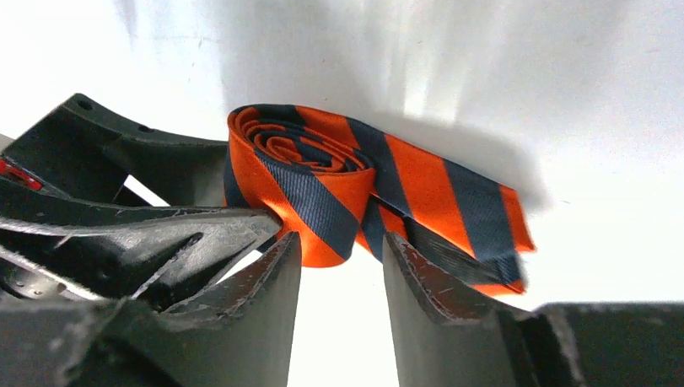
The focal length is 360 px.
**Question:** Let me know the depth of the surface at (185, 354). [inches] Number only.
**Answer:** 1.9

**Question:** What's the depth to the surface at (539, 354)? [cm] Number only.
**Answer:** 3.6

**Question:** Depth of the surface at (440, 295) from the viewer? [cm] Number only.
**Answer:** 8.3

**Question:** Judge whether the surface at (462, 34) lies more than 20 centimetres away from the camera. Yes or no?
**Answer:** No.

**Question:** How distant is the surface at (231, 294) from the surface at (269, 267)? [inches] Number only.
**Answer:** 0.8

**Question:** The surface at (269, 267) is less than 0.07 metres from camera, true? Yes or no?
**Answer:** No.

